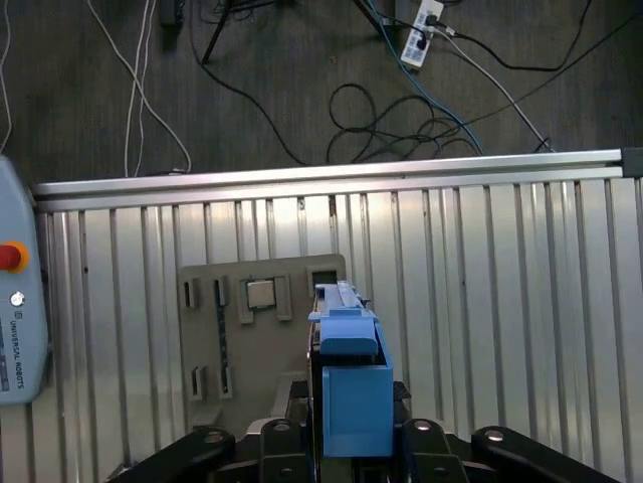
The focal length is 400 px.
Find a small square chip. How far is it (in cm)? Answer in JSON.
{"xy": [261, 294], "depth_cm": 48.8}
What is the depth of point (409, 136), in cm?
136.2
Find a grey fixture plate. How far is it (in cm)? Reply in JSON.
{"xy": [217, 341], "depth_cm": 49.2}
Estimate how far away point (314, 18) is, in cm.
136.0
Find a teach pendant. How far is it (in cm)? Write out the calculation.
Position in the image: (16, 322)
Opposite edges: (25, 188), (25, 403)
Size in the image = 403 − 188 = 215 px
Real size ≈ 25.3 cm
Depth = focal length × real size ÷ size in the image = 400 × 25.3 ÷ 215 = 47.1 cm
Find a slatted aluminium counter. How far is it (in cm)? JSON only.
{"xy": [502, 301], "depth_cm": 51.2}
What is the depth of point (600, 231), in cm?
51.4
